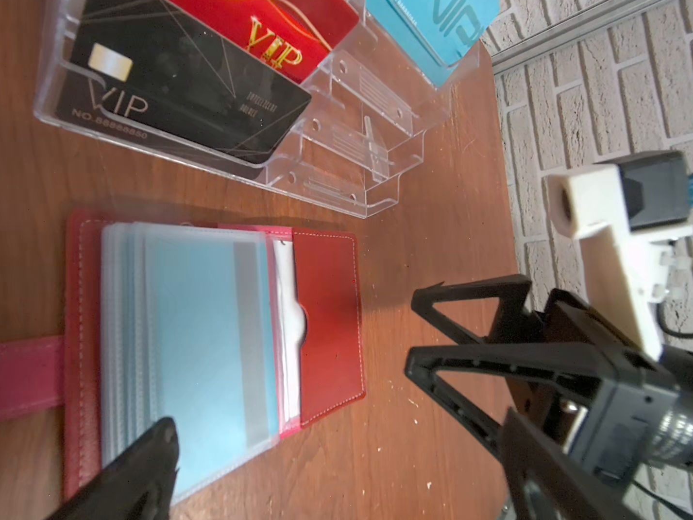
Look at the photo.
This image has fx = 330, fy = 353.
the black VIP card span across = 5.3 cm
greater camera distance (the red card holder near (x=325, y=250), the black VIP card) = The red card holder
